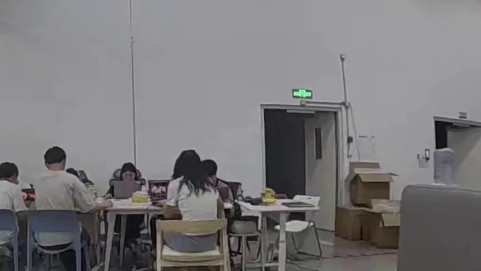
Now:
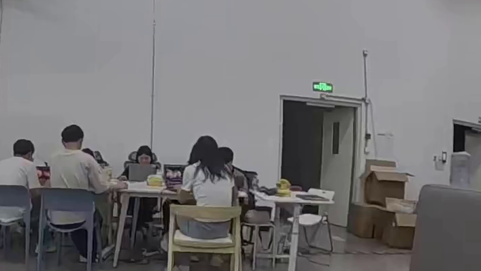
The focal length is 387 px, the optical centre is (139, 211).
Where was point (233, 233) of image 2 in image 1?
[221, 244]
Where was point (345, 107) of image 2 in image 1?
[326, 112]
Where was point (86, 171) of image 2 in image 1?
[71, 191]
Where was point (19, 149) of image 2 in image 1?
[3, 172]
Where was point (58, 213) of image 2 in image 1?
[45, 234]
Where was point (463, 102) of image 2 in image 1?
[443, 98]
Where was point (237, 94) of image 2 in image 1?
[218, 106]
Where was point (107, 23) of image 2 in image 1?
[85, 42]
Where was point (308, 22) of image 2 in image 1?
[284, 30]
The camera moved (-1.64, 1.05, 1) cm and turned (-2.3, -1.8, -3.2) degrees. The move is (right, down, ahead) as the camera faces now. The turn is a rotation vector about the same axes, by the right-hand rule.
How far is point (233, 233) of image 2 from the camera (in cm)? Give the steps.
In image 1: (221, 244)
Lens distortion: small
Corrected for the turn = (221, 244) rotated by (2.3, 1.8, 3.2) degrees = (232, 233)
Disparity in x = 232 - 233 = -1 px, too small to triangulate
Estimated depth ≈ 301.1 cm
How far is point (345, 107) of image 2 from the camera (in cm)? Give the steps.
In image 1: (326, 112)
Lens distortion: too large to triangulate
Estimated depth ≈ 608.5 cm
